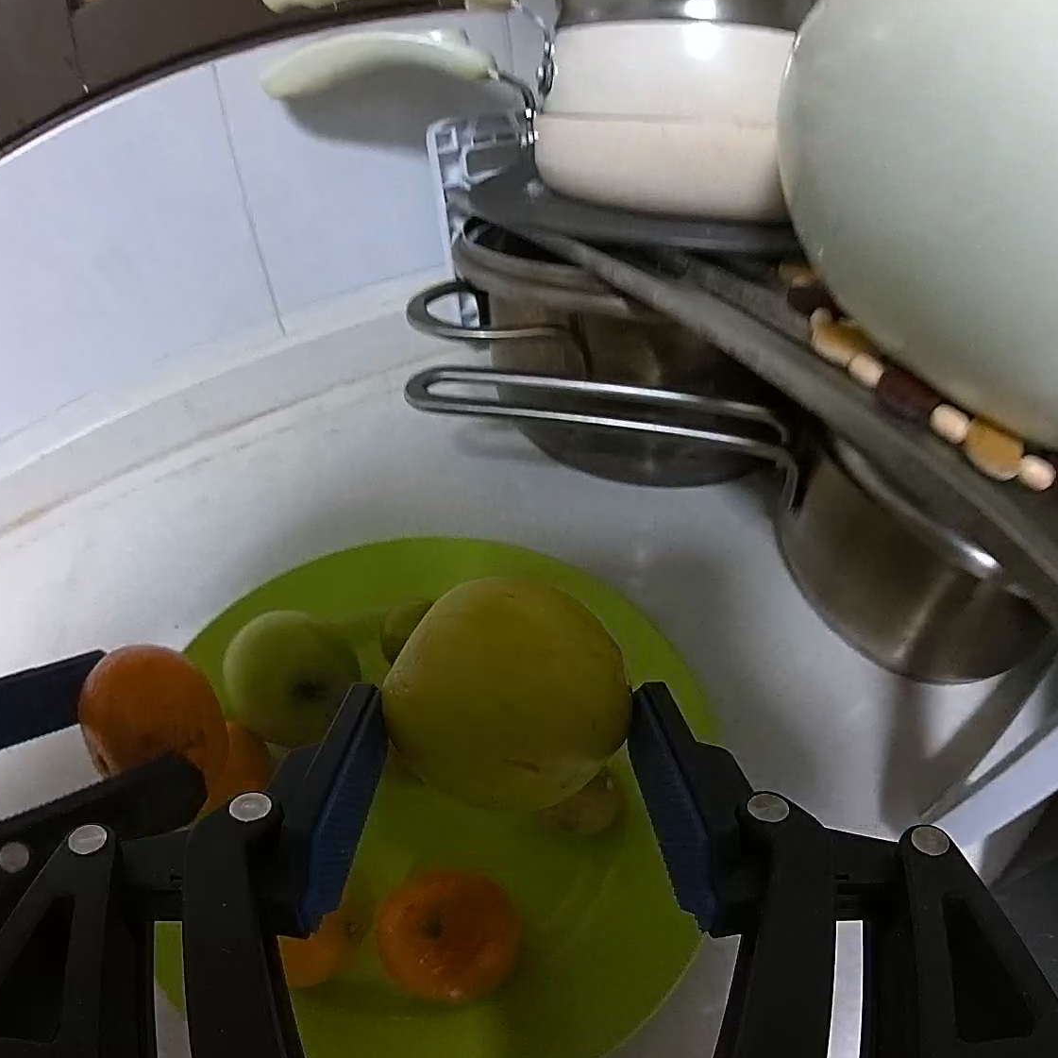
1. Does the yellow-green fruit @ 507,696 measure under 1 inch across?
no
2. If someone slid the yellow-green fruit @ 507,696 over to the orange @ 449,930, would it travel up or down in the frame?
down
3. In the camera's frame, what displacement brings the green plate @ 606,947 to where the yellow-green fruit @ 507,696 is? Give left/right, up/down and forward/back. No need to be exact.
1 inch left; 4 inches up; 2 inches back
